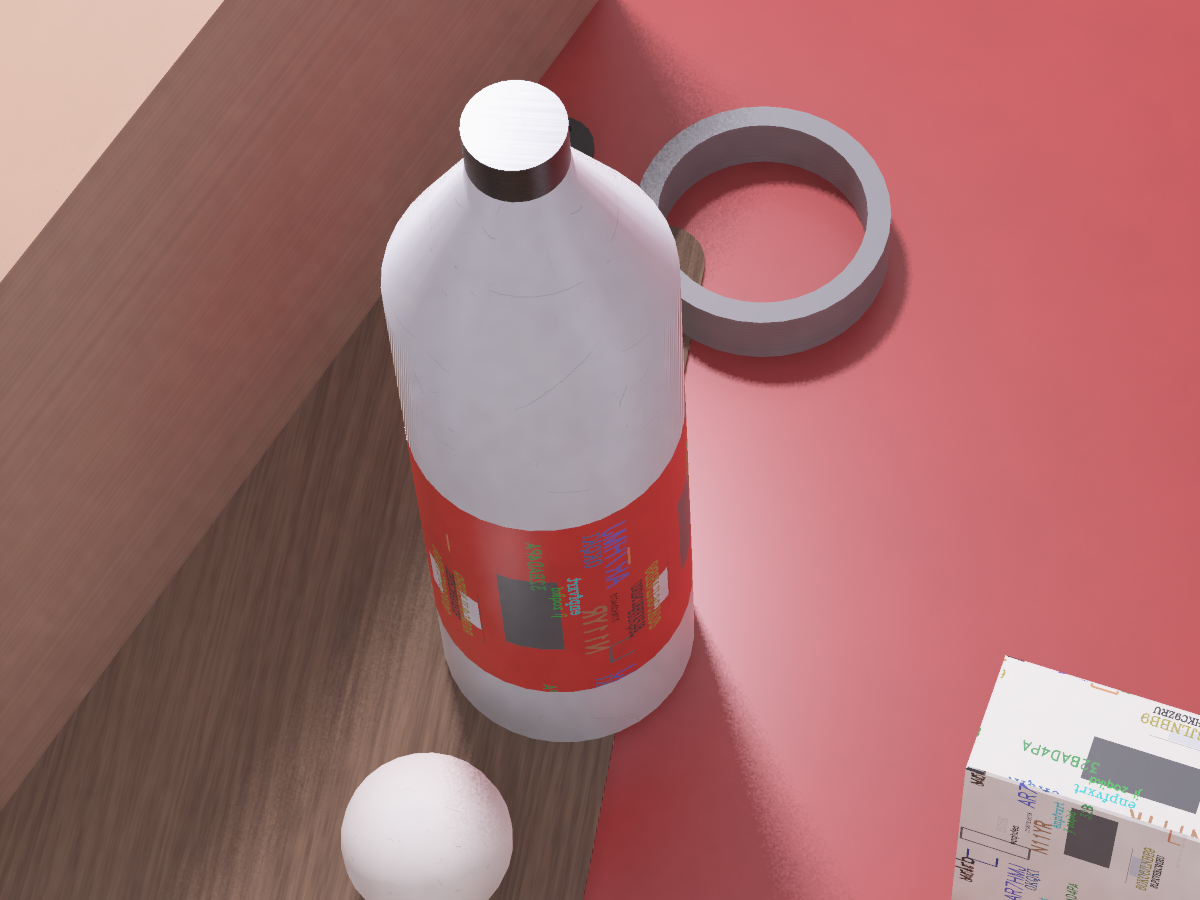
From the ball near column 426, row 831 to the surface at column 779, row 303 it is 0.8 ft.
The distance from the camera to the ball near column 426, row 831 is 3.9 ft.
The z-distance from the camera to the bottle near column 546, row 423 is 3.6 ft.
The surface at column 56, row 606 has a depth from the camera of 4.1 ft.
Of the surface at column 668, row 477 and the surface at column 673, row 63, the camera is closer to the surface at column 668, row 477.
